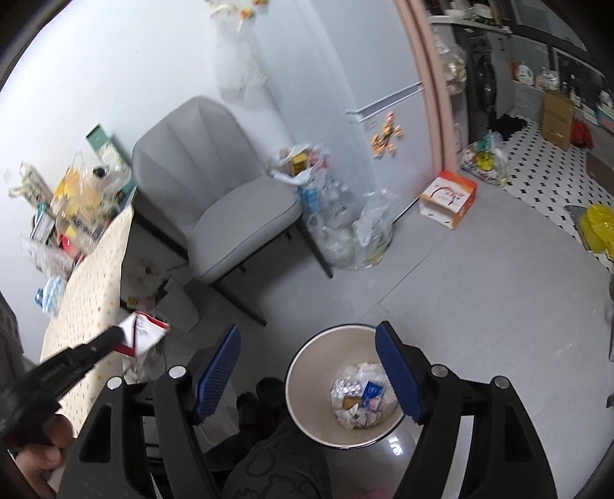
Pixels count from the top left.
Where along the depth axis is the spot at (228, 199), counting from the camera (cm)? 91.3 cm
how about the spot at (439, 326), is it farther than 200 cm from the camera no
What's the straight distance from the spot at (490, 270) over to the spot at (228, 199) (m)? 1.130 m
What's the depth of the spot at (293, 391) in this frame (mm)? 417 mm
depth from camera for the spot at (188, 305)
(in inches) 45.9 in
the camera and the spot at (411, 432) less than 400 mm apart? no
